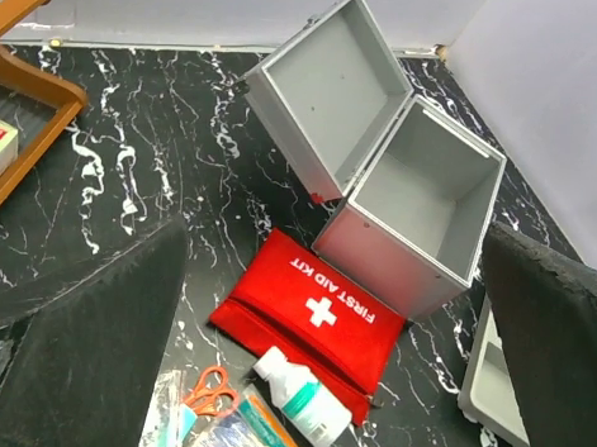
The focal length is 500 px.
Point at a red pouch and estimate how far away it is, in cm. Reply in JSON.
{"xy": [292, 304], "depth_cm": 51.8}
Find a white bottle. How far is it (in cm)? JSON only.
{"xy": [320, 417], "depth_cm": 44.9}
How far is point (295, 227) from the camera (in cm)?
61.9
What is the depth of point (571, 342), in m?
0.09
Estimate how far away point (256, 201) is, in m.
0.62
